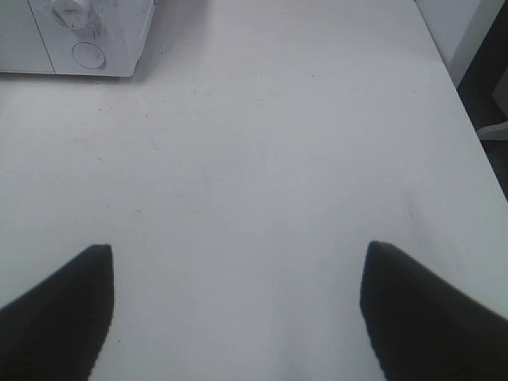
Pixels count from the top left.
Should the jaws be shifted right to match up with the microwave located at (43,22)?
No.
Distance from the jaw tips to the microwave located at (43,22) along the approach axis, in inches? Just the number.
15.2
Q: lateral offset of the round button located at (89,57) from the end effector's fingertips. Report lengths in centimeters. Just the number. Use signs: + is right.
-16.1
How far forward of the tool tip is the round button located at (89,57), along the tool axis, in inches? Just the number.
16.0
